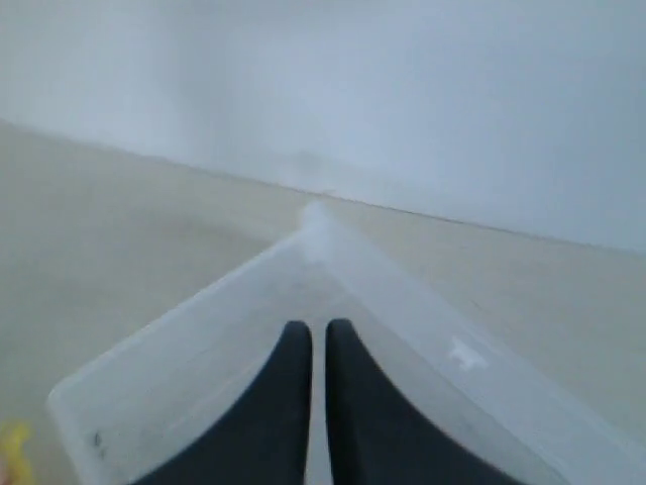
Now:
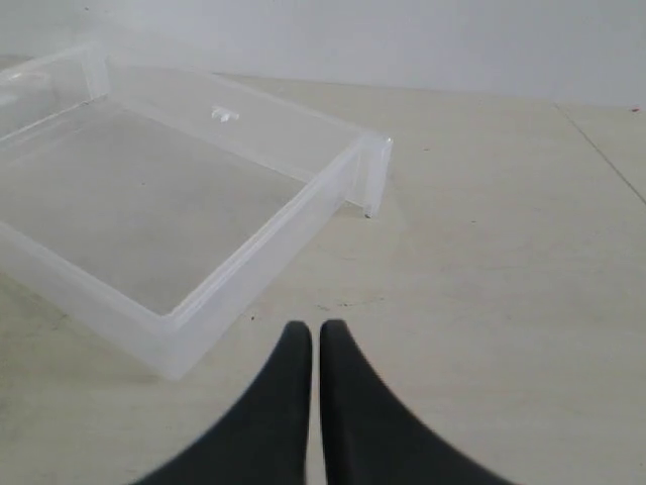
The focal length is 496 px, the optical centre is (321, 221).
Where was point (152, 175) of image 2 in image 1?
hidden
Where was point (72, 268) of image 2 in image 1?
out of view
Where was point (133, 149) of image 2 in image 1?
hidden
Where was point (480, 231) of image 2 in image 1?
out of view
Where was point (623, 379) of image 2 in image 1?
out of view
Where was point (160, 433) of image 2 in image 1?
out of view
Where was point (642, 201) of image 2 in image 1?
out of view
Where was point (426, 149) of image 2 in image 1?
out of view
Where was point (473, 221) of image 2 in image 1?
out of view
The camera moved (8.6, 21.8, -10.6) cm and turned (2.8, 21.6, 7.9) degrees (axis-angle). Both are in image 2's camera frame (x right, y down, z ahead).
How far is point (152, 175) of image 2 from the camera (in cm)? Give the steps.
Match in image 1: hidden, so can't triangulate
Depth by eye: about 45.1 cm
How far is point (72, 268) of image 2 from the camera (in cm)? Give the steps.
Match in image 1: out of view, so can't triangulate
Depth by eye: about 27.0 cm
